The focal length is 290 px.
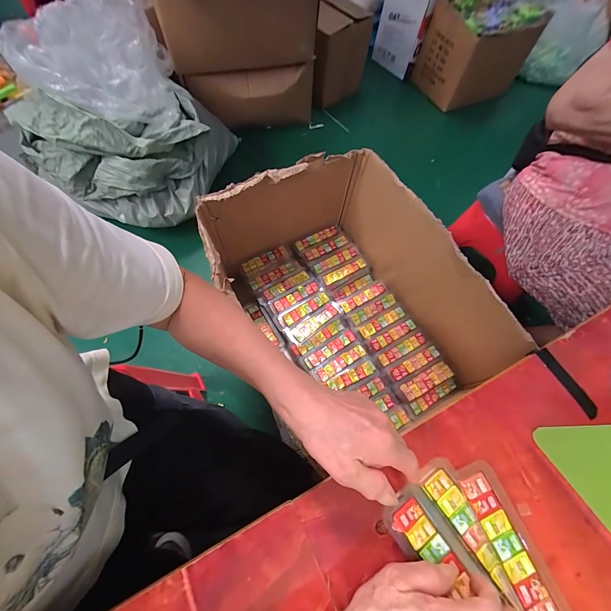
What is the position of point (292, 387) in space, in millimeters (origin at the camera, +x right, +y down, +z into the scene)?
(-12, 76, 271)

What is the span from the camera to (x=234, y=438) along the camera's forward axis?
47.5 centimetres

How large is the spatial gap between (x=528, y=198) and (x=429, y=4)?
1.60 m

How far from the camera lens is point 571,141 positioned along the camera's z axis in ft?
2.05

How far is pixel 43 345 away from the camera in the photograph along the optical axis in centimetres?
19.9

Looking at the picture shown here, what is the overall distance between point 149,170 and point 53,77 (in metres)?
0.38

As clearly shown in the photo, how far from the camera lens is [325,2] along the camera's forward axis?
156.0cm

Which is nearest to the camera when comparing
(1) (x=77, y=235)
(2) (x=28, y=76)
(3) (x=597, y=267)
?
(1) (x=77, y=235)

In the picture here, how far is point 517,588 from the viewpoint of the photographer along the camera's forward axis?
258 mm

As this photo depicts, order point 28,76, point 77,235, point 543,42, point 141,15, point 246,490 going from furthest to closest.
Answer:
point 543,42 > point 141,15 > point 28,76 > point 246,490 > point 77,235

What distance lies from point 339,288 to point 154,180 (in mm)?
784

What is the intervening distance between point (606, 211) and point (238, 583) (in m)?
0.89

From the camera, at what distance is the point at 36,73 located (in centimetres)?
90.7

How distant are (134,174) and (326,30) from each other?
1.41 m

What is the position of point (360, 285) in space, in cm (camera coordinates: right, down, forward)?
(14.5, -5.2, 77.6)

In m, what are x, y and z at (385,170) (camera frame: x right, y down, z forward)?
(0.160, -0.271, 0.585)

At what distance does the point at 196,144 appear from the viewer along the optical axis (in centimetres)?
109.8

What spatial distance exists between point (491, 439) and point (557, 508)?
0.08 m

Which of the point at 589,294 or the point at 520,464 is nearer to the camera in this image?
the point at 520,464

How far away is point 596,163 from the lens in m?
0.58

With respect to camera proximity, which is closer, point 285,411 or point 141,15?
point 285,411

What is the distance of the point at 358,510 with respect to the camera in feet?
0.96
